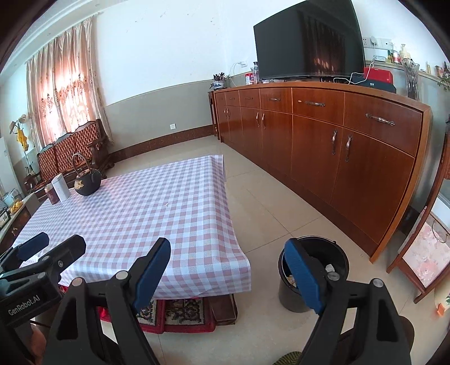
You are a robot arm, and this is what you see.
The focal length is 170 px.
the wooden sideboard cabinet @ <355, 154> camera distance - 60.6cm
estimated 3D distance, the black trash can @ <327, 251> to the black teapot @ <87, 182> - 98.7cm
